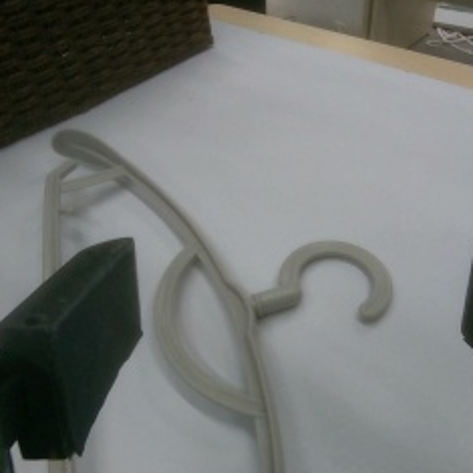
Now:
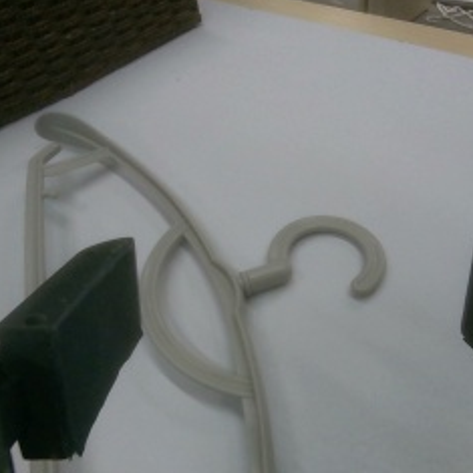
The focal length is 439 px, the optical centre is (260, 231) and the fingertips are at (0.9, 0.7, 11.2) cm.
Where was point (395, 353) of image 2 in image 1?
[401, 376]
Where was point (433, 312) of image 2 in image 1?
[438, 337]
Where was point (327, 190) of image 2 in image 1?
[335, 215]
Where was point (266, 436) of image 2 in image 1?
[278, 456]
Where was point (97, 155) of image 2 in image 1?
[113, 174]
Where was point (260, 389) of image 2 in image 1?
[272, 409]
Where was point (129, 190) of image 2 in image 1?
[144, 208]
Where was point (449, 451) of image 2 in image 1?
[453, 471]
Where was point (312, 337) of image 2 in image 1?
[322, 359]
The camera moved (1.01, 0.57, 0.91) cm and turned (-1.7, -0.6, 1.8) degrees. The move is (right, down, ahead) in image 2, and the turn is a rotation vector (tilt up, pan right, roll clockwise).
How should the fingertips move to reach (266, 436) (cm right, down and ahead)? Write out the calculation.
Match in image 1: (278, 456)
Lens distortion: small
Corrected for the turn = (278, 456) rotated by (1.7, 0.6, -1.8) degrees = (289, 439)
Shift in x = 289 − 266 = 23 px
Pixels from centre = 289 − 260 = 29 px
Depth = (focal length × move right − pixels from centre × move ahead) ÷ shift = (439 × 1.01 − 29 × 0.91) ÷ 23 = (443.39 − 26.39) ÷ 23 = 417 ÷ 23 = 18.1 cm
Right of the camera = (x − centre x) × depth ÷ focal length = (266 − 260) × 18.1 ÷ 439 = 0.2 cm
Down from the camera = (y − centre y) × depth ÷ focal length = (436 − 231) × 18.1 ÷ 439 = 8.5 cm
From the fingertips = (right, down, depth) − fingertips = (0.2, 8.5, 18.1) − (0.9, 0.7, 11.2) = (-0.7, 7.8, 6.9) cm
If I closed now, would that point be between the fingertips? no
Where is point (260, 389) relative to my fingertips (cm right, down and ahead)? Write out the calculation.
Match in image 1: (272, 409)
Lens distortion: small
Corrected for the turn = (272, 409) rotated by (1.7, 0.6, -1.8) degrees = (282, 394)
Shift in x = 282 − 260 = 22 px
Pixels from centre = 282 − 260 = 22 px
Depth = (focal length × move right − pixels from centre × move ahead) ÷ shift = (439 × 1.01 − 22 × 0.91) ÷ 22 = (443.39 − 20.02) ÷ 22 = 423.37 ÷ 22 = 19.2 cm
Right of the camera = (x − centre x) × depth ÷ focal length = (260 − 260) × 19.2 ÷ 439 = 0.0 cm
Down from the camera = (y − centre y) × depth ÷ focal length = (389 − 231) × 19.2 ÷ 439 = 6.9 cm
From the fingertips = (right, down, depth) − fingertips = (0.0, 6.9, 19.2) − (0.9, 0.7, 11.2) = (-0.9, 6.2, 8.0) cm
If I closed now, would that point be between the fingertips? no
